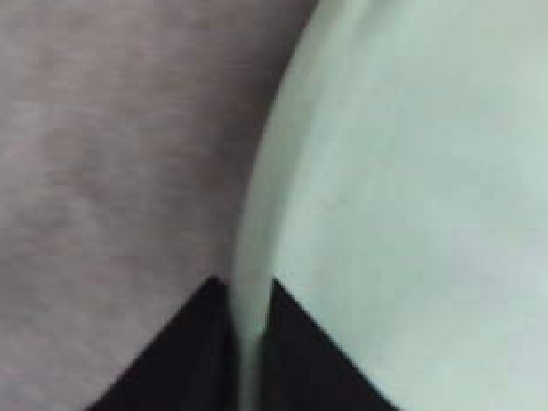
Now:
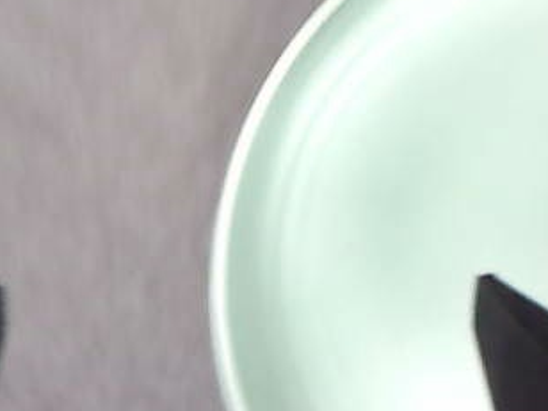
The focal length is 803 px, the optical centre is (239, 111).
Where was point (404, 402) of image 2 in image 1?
hidden
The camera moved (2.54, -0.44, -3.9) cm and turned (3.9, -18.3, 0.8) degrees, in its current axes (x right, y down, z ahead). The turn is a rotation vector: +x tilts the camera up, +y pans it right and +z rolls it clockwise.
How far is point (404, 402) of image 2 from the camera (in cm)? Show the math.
Same point in image 1: hidden, so can't triangulate
Depth by eye ≈ 21.7 cm
